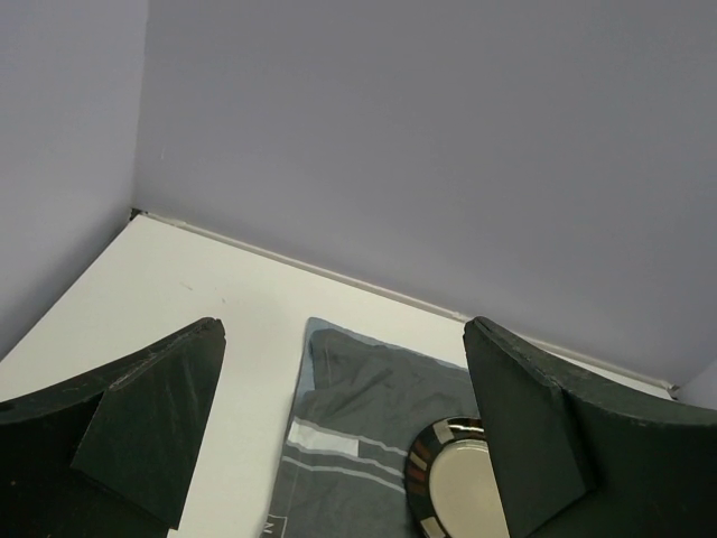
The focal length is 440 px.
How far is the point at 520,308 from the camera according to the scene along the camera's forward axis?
2.759 feet

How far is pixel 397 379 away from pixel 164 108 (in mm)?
525

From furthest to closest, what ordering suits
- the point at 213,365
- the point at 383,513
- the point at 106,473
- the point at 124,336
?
1. the point at 124,336
2. the point at 383,513
3. the point at 213,365
4. the point at 106,473

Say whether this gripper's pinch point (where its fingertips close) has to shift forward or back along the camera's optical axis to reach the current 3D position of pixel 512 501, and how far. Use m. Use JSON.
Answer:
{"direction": "back", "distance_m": 0.042}

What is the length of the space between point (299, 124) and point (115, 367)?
0.61 metres

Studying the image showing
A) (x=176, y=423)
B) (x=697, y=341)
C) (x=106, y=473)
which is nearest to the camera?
(x=106, y=473)

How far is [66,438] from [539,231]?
762 millimetres

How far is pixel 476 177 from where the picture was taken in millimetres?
689

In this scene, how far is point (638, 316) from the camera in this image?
33.13 inches

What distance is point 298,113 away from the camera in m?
0.64

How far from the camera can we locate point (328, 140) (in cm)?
66.4

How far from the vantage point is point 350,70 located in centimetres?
60.4

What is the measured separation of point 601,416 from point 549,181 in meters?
0.69

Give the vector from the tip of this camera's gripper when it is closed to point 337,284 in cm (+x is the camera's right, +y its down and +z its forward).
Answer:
(-3.6, -0.1, 62.7)

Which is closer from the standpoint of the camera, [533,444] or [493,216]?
[533,444]

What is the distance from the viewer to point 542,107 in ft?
2.04

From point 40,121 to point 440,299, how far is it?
651mm

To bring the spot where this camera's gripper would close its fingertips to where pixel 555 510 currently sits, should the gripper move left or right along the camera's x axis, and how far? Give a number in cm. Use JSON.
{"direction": "right", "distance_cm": 4.3}

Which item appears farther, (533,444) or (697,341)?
(697,341)

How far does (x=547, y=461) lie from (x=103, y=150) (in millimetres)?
659

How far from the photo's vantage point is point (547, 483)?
87 mm

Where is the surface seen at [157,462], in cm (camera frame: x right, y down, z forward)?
(-4.8, 4.4, 10.2)

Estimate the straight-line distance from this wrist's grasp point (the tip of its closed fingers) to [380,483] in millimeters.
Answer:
406

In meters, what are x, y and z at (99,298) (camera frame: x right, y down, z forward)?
(-0.335, 0.030, 0.554)

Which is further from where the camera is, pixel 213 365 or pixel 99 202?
pixel 99 202

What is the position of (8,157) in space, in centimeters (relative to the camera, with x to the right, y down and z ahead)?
(-33.1, -11.0, 40.6)

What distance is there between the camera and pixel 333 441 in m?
0.51
